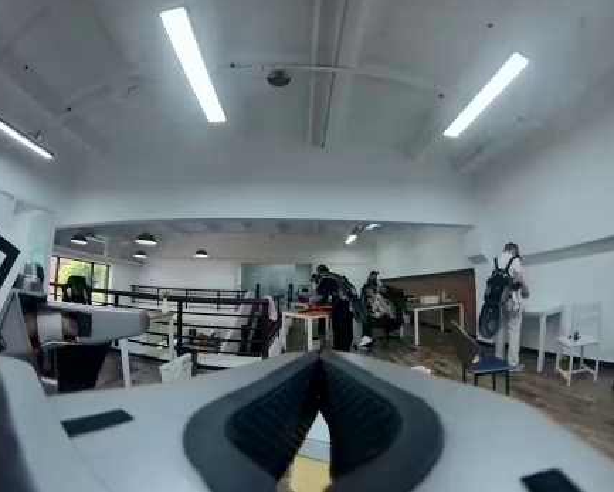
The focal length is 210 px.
### Say which is nearer to the lens: the spot at (365, 340) or the spot at (349, 65). Reply in plain English.
It looks like the spot at (349, 65) is nearer.

### Give me the range from the camera to the spot at (270, 220). Reply in plain English.
Estimated at 3.28 m.

### what depth is the spot at (292, 183) at
Reply in plain English.
3.33 m.

### Is it the spot at (352, 270) or the spot at (332, 207) that's closer to the camera? Reply in plain English.
The spot at (332, 207) sits closer.

### i need the depth for the spot at (185, 356)
Reply in plain English.
Approximately 2.31 m.

